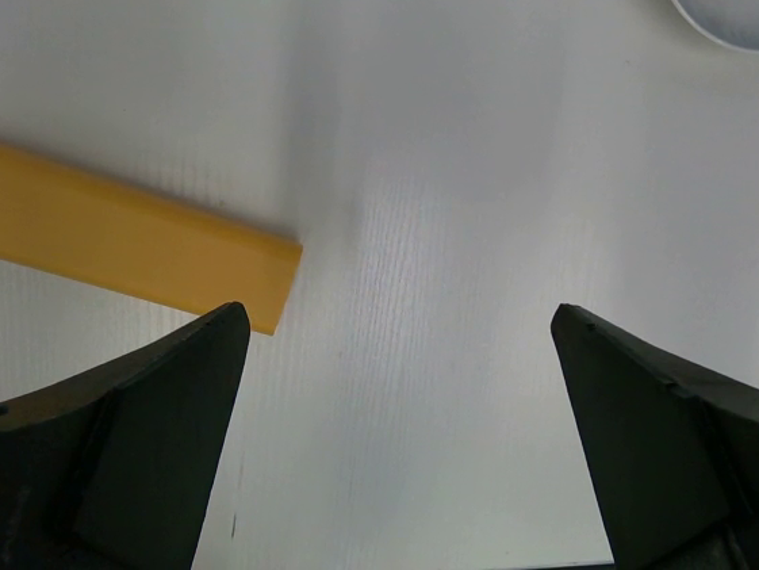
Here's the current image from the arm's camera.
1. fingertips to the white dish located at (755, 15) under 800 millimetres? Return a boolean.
True
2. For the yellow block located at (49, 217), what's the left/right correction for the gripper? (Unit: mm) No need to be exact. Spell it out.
One hundred seventy-one millimetres left
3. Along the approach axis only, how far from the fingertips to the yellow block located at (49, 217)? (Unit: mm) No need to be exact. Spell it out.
Ninety millimetres
